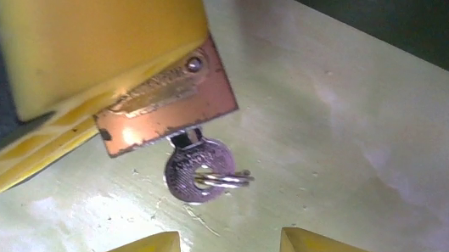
Please check if the fingers are aligned to the key at 196,153 within 12 mm. True or false?

false

How far must I push the gripper forward so the fingertips line up with the key at 196,153 in mm? A rough figure will do.

10

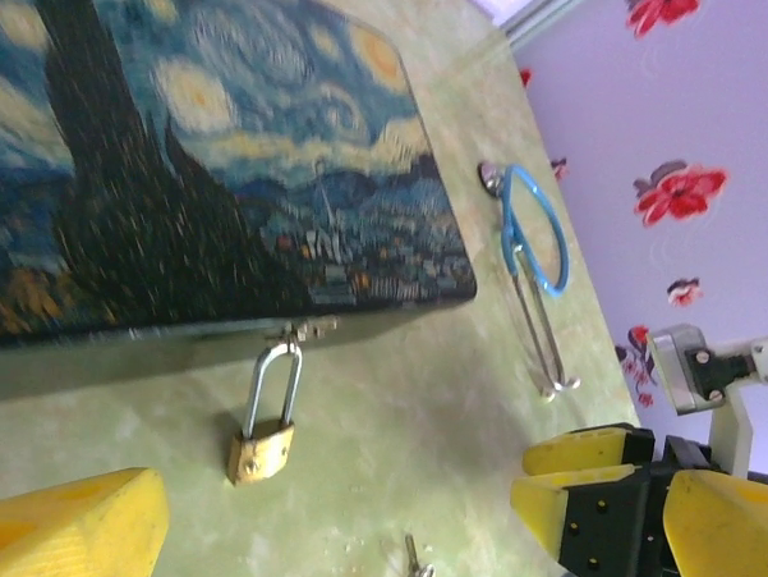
How far must I push the gripper forward so the fingertips line up with the padlock in mm? A rough figure will do.

99

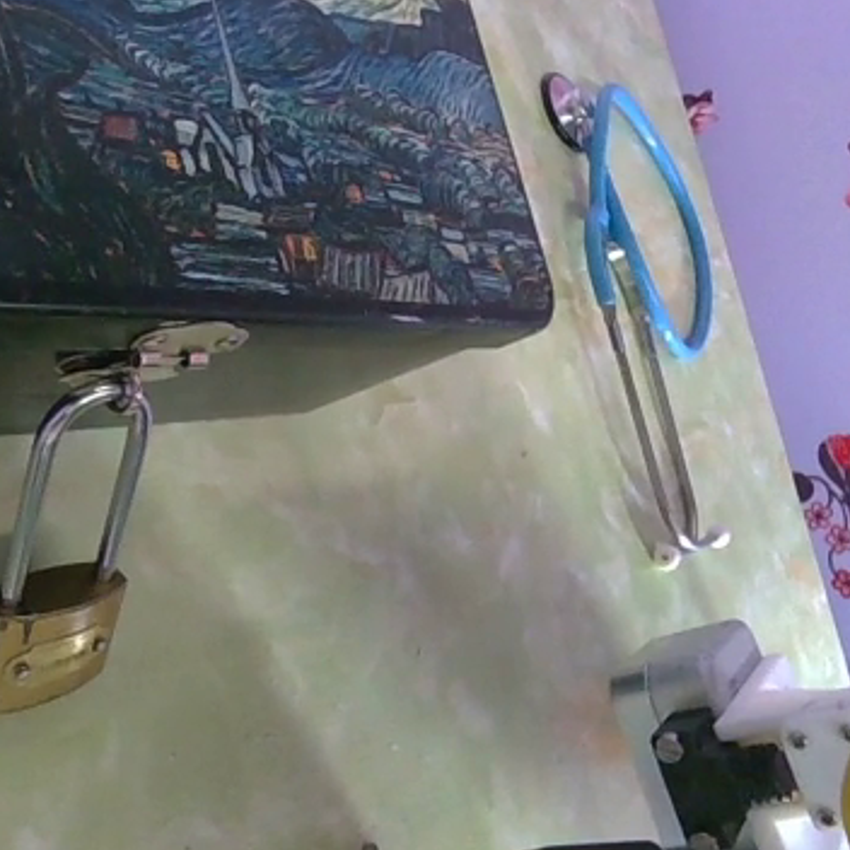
How far must I push the gripper forward so the fingertips line up with the padlock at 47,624 in mm? A rough figure will do.

70

